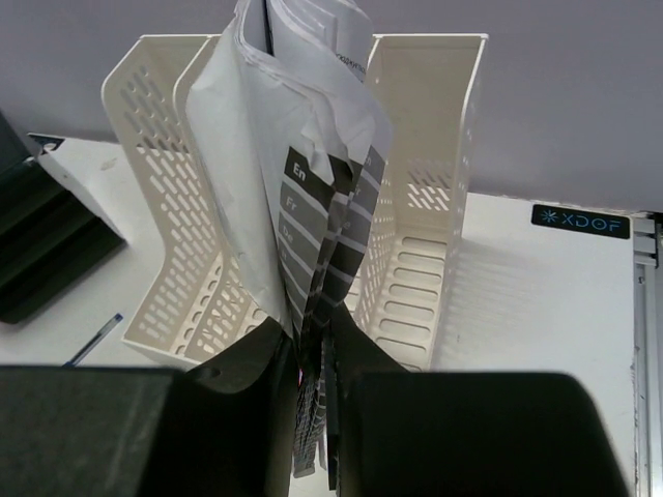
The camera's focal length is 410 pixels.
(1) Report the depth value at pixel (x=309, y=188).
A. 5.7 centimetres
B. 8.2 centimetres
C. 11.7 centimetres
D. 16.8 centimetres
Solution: B
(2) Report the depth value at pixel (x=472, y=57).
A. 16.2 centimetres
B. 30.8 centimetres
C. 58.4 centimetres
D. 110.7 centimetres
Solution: B
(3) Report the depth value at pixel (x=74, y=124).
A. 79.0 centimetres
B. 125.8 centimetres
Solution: A
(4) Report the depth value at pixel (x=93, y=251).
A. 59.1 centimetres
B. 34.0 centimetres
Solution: A
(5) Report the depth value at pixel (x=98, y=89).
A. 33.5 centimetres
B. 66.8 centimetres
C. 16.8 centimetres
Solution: B
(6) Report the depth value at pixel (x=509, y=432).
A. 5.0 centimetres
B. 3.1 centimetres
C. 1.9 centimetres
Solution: B
